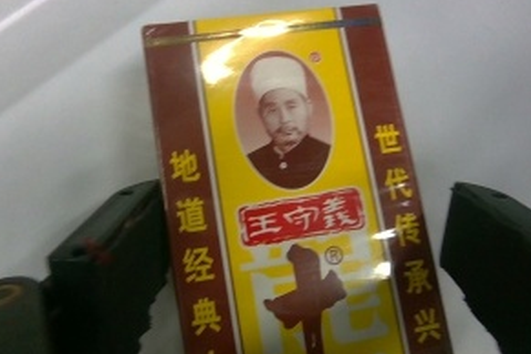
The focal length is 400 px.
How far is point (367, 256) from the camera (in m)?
0.09
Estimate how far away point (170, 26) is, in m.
0.09
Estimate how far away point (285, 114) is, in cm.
9.3
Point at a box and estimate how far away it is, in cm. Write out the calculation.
Position in the image: (314, 325)
Edges: (170, 238), (421, 201)
Apparent size = √((421 - 170)² + (238 - 201)²) = 254 px
Real size ≈ 5.8 cm
Depth = focal length × real size / apparent size = 400 × 5.8 / 254 = 9.1 cm
